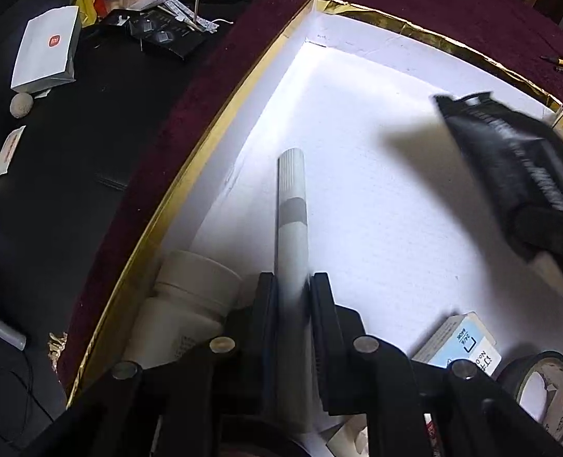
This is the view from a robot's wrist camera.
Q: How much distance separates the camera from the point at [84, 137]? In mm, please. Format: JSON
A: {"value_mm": 562}
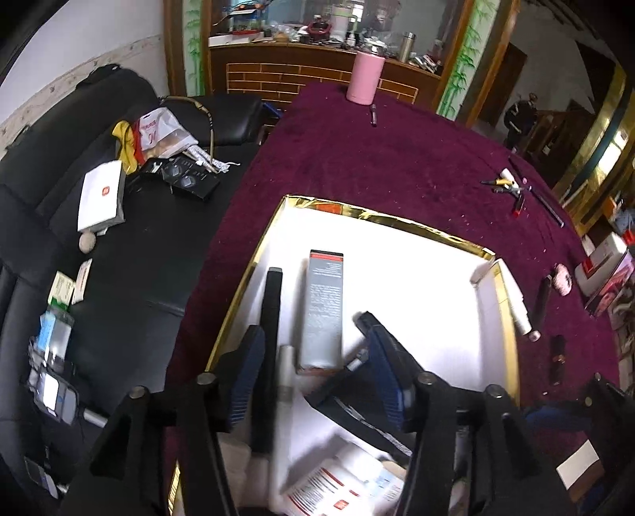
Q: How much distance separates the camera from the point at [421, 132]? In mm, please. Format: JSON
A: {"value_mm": 463}
